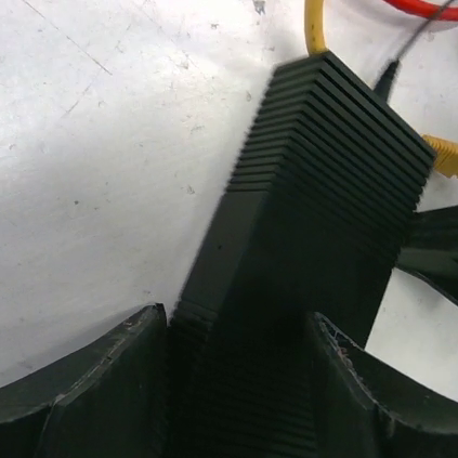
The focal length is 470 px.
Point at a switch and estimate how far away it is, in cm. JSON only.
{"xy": [313, 205], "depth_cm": 15.1}
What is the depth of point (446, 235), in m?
0.171
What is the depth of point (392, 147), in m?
0.167
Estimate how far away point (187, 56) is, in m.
0.149
